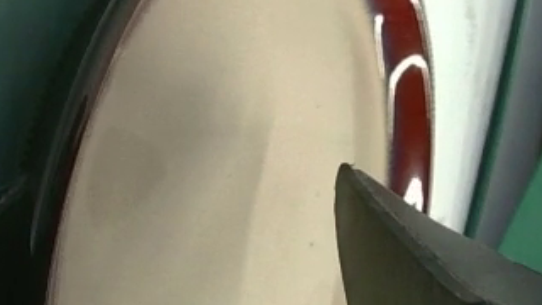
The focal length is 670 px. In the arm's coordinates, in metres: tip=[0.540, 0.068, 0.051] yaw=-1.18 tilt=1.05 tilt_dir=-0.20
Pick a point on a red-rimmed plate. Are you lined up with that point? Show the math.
Red-rimmed plate: pixel (258, 55)
Spot straight below the gripper: (113, 171)
Error right in the image ≈ 0.059 m
Error up in the image ≈ 0.030 m
Image right, in the arm's axes = (cos(yaw), sin(yaw)) = (cos(-1.18), sin(-1.18)) = (0.381, -0.925)
Image up, in the arm's axes = (-sin(yaw), cos(yaw)) = (0.925, 0.381)
Move = error right × image right + error up × image up = 0.059 × (0.381, -0.925) + 0.030 × (0.925, 0.381) = (0.050, -0.043) m
Goal = tip + move = (0.540, 0.068) + (0.050, -0.043) = (0.590, 0.025) m
Length of the move = √(0.050² + (-0.043)²) = 0.066 m
Lined up (within 0.02 m)? 0.066 ≥ 0.02, so no
